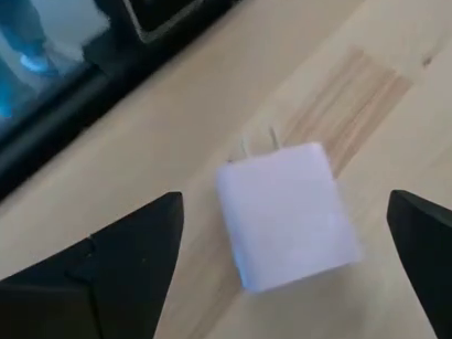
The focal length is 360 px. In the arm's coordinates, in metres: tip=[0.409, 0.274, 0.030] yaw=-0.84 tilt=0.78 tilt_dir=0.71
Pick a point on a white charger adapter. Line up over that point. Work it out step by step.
White charger adapter: at (284, 214)
Spot straight below the gripper: (287, 216)
Offset right in the picture ~ -0.001 m
Offset up in the picture ~ 0.001 m
Picture right, in the arm's axes = (cos(yaw), sin(yaw)) = (cos(-0.84), sin(-0.84)) = (0.667, -0.745)
Picture up, in the arm's axes = (-sin(yaw), cos(yaw)) = (0.745, 0.667)
Move = offset right * picture right + offset up * picture up = -0.001 * (0.667, -0.745) + 0.001 * (0.745, 0.667) = (0.000, 0.001) m
Goal = tip + move = (0.409, 0.274) + (0.000, 0.001) = (0.409, 0.275) m
Length of the move = sqrt(0.000**2 + 0.001**2) = 0.001 m
Lined up to begin with (within 0.02 m)? 0.001 < 0.02, so yes
